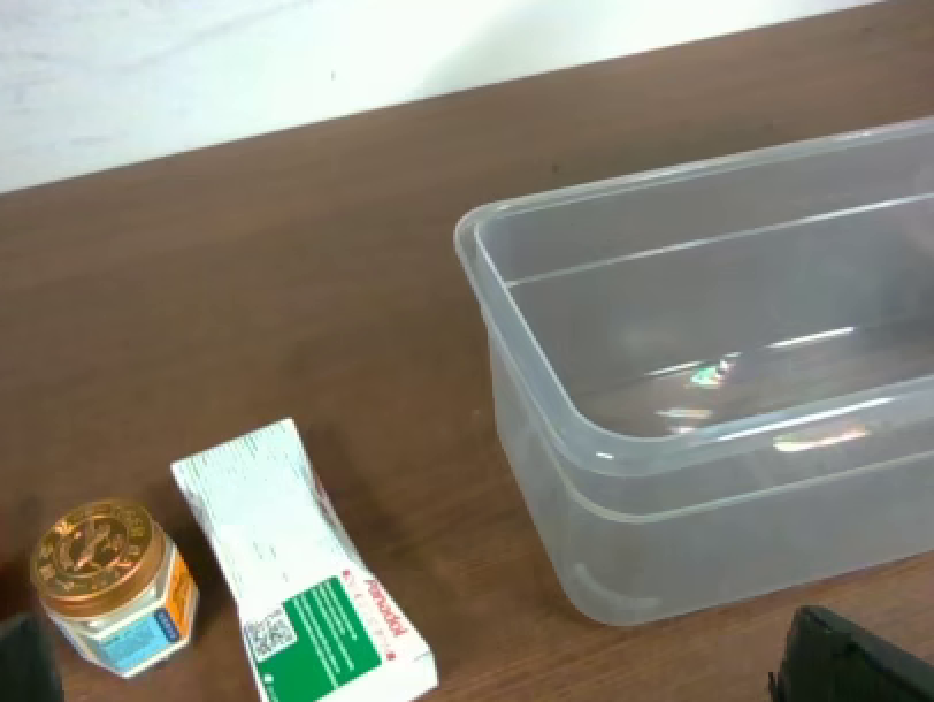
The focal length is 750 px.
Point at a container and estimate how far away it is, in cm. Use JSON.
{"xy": [804, 422], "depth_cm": 18.5}
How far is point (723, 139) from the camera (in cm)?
51.3
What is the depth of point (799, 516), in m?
0.221
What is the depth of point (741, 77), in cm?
59.2
